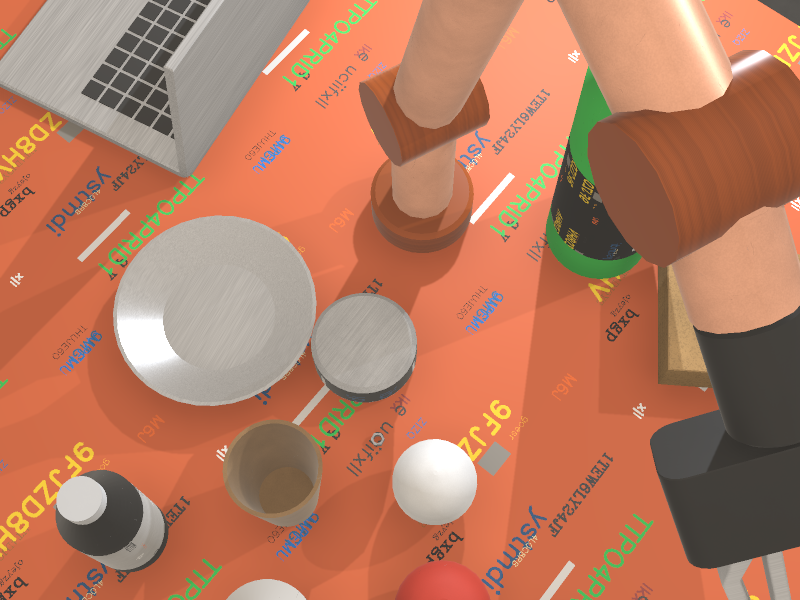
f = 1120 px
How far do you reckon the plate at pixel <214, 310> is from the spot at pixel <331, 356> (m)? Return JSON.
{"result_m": 0.117}
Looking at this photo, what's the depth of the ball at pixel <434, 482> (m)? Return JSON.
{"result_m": 0.820}
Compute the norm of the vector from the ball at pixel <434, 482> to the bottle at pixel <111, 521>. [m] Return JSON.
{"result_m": 0.230}
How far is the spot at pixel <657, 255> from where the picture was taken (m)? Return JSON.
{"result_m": 0.464}
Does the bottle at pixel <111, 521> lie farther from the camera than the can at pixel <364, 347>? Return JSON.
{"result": false}
